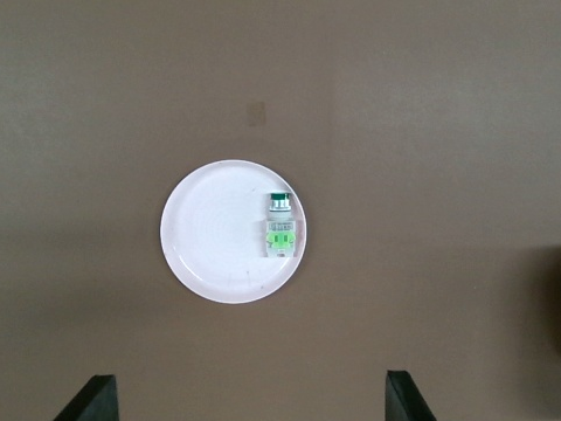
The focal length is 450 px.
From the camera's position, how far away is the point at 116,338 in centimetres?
59.8

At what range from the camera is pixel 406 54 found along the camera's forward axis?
579 millimetres

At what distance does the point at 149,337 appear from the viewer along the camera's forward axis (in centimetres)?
60.0

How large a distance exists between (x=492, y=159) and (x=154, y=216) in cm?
45.2

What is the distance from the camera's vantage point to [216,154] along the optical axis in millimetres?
579

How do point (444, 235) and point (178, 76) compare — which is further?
point (444, 235)

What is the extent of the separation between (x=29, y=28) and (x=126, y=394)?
0.48 metres

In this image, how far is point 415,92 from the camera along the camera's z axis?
58.5 centimetres

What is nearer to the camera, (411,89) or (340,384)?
(411,89)

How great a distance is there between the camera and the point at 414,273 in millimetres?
612

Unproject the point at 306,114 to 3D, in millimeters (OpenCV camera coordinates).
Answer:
(34, -123, 580)

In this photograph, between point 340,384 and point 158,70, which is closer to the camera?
point 158,70

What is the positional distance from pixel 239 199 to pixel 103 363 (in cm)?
28.4

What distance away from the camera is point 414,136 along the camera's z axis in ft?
1.94

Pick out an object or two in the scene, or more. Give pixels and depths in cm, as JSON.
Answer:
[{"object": "plate", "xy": [213, 236], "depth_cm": 59.0}]

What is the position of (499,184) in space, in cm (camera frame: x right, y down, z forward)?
(29.5, -3.5, 60.5)

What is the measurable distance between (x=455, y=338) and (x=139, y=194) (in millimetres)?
470

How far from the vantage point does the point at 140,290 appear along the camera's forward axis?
1.944 ft
